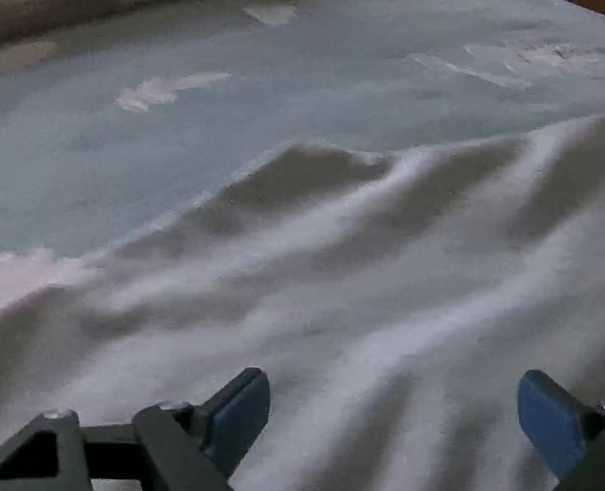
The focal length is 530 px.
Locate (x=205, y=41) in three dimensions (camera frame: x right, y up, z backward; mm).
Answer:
(-122, 241, -597)

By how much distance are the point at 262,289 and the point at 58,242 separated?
0.139m

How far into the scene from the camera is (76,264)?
25.7 centimetres

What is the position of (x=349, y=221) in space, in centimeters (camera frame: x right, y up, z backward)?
(2.4, 1.2, -27.2)

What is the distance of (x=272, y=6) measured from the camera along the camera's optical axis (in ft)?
2.361

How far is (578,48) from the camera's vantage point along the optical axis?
53.9cm

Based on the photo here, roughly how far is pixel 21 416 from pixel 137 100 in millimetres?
345

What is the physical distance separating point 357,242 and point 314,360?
75mm

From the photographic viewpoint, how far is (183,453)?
3.20 inches

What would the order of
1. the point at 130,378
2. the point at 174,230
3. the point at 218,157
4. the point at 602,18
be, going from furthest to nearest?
the point at 602,18 > the point at 218,157 > the point at 174,230 > the point at 130,378

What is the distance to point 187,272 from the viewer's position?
25.2cm

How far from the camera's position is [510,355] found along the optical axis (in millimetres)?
190

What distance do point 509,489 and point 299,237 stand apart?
15.8 centimetres

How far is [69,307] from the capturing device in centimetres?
22.4

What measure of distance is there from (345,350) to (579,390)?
0.093 meters

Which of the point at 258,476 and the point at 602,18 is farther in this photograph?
the point at 602,18

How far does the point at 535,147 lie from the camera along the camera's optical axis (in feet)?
1.009

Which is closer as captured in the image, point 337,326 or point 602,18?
point 337,326

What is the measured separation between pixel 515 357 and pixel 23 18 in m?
0.892

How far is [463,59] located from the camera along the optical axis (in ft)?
1.646

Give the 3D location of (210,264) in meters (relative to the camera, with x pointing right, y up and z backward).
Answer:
(-0.045, -0.009, -0.256)

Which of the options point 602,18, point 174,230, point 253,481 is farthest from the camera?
point 602,18
